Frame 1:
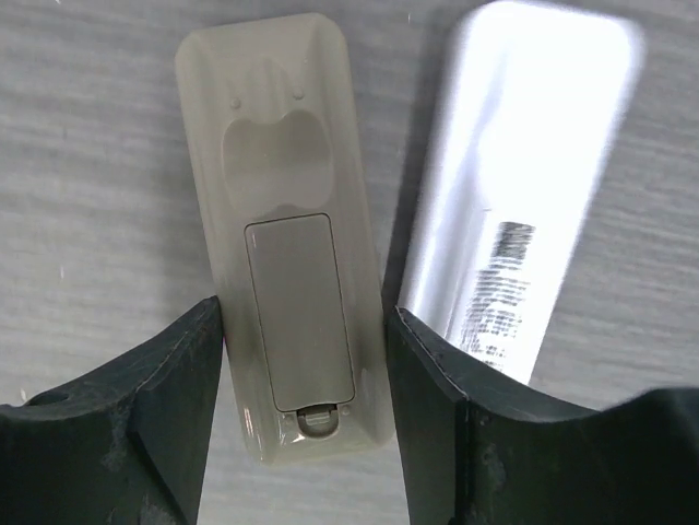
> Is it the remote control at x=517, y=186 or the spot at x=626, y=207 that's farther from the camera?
The spot at x=626, y=207
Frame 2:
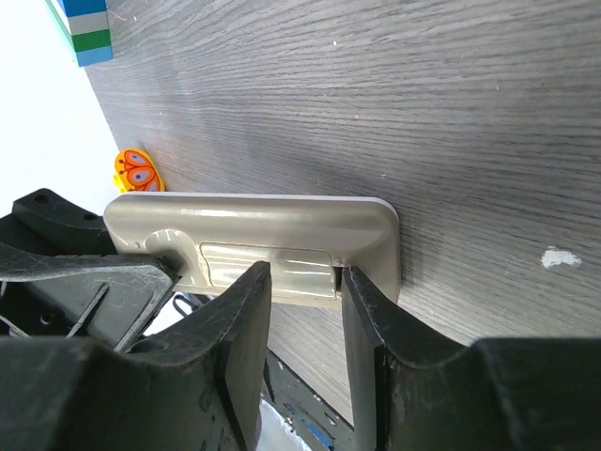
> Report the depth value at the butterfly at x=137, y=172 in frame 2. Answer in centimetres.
42.8 centimetres
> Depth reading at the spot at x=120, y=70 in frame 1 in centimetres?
13.8 centimetres
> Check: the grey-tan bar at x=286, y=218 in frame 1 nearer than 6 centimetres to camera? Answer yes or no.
No
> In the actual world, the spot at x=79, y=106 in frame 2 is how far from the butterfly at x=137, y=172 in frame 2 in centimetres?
25.7 centimetres
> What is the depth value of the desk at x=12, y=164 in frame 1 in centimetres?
14.1 centimetres
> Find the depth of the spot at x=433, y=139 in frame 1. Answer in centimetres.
15.3 centimetres
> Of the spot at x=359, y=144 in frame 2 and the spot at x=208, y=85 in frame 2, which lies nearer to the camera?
The spot at x=359, y=144 in frame 2
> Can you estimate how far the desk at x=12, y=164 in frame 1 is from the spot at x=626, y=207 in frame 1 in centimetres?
20.5 centimetres
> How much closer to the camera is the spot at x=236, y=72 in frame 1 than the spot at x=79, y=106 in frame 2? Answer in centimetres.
47.5 centimetres
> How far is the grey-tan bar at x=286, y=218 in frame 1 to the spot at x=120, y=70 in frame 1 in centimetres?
7.0 centimetres
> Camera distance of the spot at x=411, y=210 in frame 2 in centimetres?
14.4 centimetres
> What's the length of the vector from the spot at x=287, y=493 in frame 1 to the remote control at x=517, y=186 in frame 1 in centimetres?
14.1 centimetres
